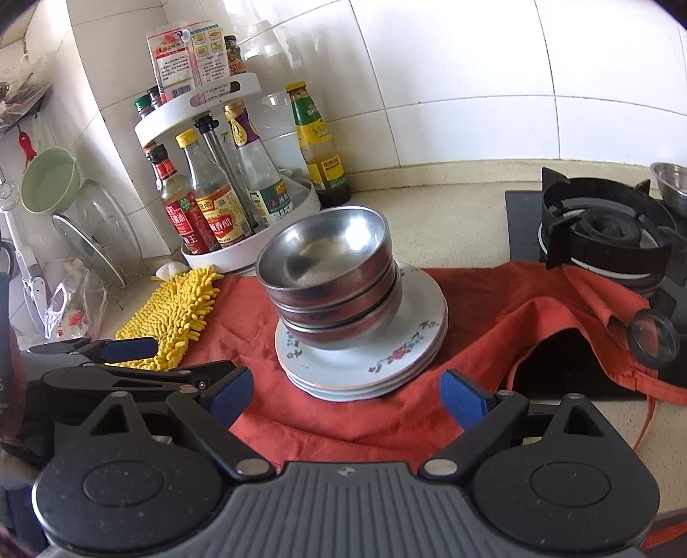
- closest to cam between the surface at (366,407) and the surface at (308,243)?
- The nearer one is the surface at (366,407).
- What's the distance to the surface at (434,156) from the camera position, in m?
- About 0.572 m.
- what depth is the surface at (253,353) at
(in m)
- 0.364 m or so.
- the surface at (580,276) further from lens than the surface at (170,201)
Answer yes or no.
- No.
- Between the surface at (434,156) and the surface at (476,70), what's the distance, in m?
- Somewhere around 0.202 m.
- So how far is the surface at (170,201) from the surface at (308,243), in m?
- Around 0.324 m, point to point.
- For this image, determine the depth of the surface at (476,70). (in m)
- Roughly 0.418 m.
